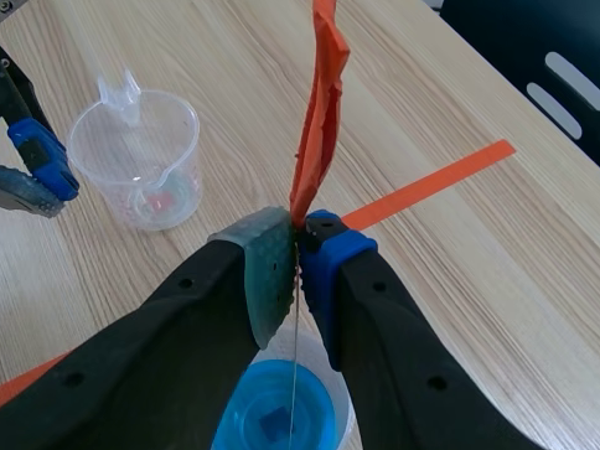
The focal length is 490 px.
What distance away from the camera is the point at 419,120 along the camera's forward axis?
0.493 meters

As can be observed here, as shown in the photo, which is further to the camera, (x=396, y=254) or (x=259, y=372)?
(x=396, y=254)

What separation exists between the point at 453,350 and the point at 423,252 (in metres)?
0.087

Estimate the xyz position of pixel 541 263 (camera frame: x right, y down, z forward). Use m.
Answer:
(0.212, 0.034, 0.408)

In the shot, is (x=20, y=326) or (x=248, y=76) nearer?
(x=20, y=326)

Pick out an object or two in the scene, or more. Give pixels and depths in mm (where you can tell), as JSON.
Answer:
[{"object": "blue solution", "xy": [277, 425], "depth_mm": 319}, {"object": "small clear beaker", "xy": [138, 159]}, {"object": "orange strip", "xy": [321, 97]}]

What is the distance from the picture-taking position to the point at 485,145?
47.7cm

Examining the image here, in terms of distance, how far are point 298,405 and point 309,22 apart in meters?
0.435

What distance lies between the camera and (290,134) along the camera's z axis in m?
0.483

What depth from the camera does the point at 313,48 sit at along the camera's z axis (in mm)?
545

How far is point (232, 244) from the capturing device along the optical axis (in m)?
0.103

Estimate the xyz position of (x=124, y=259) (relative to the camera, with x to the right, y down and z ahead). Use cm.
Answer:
(-14.3, 2.8, 41.2)

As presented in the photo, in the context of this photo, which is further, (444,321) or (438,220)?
(438,220)

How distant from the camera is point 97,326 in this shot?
382mm

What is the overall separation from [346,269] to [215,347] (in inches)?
1.14

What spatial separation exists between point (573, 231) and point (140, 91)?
15.58 inches

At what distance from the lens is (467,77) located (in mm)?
527

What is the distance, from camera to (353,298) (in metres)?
0.089
